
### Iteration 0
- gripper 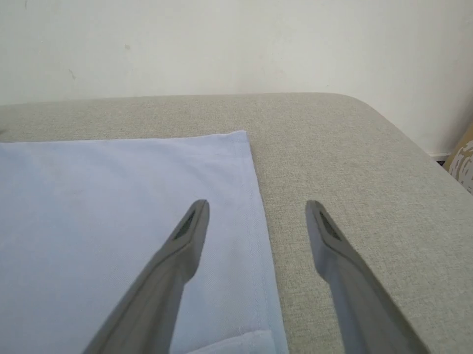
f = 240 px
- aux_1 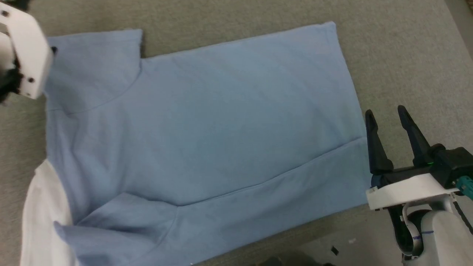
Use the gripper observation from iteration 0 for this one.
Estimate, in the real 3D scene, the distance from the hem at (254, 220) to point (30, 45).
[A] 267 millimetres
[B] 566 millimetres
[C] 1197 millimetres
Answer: B

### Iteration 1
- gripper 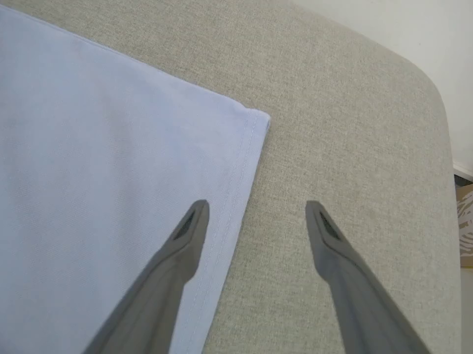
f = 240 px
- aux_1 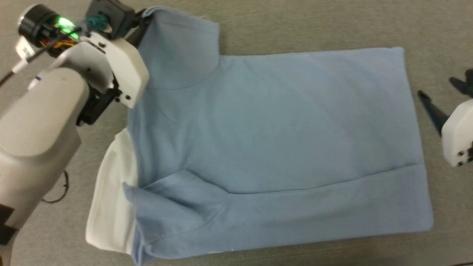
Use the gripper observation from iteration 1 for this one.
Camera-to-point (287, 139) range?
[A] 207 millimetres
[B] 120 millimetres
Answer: A
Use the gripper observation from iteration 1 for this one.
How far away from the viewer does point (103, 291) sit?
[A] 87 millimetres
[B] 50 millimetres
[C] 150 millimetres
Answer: C
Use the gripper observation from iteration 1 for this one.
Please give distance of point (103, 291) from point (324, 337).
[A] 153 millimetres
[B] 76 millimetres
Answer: A
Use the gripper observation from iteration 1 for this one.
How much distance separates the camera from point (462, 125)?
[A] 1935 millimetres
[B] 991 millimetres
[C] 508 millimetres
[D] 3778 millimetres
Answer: C
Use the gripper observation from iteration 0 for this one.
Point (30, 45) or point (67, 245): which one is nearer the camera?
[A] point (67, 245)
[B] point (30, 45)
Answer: A
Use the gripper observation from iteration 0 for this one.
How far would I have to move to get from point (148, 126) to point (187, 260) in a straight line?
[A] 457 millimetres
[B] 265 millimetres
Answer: B
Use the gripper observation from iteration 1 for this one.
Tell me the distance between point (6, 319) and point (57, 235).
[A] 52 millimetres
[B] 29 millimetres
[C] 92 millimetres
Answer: A
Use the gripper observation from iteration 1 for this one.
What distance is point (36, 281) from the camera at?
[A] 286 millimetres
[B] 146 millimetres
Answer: B
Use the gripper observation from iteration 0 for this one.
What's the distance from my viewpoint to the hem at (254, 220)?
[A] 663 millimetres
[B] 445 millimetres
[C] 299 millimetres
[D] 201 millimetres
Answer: D
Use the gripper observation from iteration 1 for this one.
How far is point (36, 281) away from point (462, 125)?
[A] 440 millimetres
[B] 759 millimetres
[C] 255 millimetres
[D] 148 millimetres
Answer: B
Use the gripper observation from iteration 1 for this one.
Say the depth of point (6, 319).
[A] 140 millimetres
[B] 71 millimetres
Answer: A
